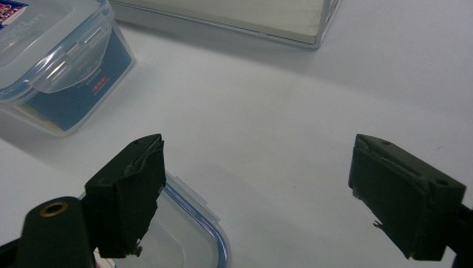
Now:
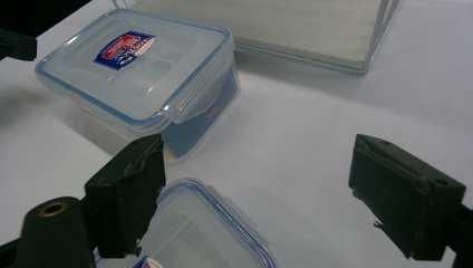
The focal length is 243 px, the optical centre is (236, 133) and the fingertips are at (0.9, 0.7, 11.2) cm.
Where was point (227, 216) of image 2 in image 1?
[174, 195]
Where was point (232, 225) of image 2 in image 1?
[180, 203]
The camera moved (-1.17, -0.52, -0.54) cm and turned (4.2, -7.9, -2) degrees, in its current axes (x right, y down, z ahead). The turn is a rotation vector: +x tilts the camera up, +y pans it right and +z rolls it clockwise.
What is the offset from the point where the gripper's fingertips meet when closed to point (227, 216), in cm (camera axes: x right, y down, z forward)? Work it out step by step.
Match in image 1: (174, 195)
Lens distortion: small
Without the rotation = (174, 195) rotated by (-4.2, 7.9, 2) degrees = (205, 211)
Shift in x = 205 − 227 = -22 px
Pixels from centre = 205 − 236 = -31 px
Depth = (focal length × move right − pixels from centre × move ahead) ÷ shift = (243 × (-1.17) − (-31) × (-0.54)) ÷ (-22) = (-284.31 − 16.74) ÷ (-22) = -301.05 ÷ (-22) = 13.7 cm
Right of the camera = (x − centre x) × depth ÷ focal length = (227 − 236) × 13.7 ÷ 243 = -0.5 cm
Down from the camera = (y − centre y) × depth ÷ focal length = (216 − 133) × 13.7 ÷ 243 = 4.7 cm
Offset = (right, down, depth) − fingertips = (-0.5, 4.7, 13.7) − (0.9, 0.7, 11.2) = (-1.4, 4.0, 2.5) cm
Would the fingertips close on that exact spot? no
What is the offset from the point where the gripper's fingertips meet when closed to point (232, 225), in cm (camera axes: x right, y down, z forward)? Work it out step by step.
Match in image 1: (180, 203)
Lens distortion: small
Without the rotation = (180, 203) rotated by (-4.2, 7.9, 2) degrees = (211, 219)
Shift in x = 211 − 232 = -21 px
Pixels from centre = 211 − 236 = -25 px
Depth = (focal length × move right − pixels from centre × move ahead) ÷ shift = (243 × (-1.17) − (-25) × (-0.54)) ÷ (-21) = (-284.31 − 13.5) ÷ (-21) = -297.81 ÷ (-21) = 14.2 cm
Right of the camera = (x − centre x) × depth ÷ focal length = (232 − 236) × 14.2 ÷ 243 = -0.2 cm
Down from the camera = (y − centre y) × depth ÷ focal length = (225 − 133) × 14.2 ÷ 243 = 5.4 cm
Offset = (right, down, depth) − fingertips = (-0.2, 5.4, 14.2) − (0.9, 0.7, 11.2) = (-1.1, 4.7, 3.0) cm
Would the fingertips close on that exact spot? no
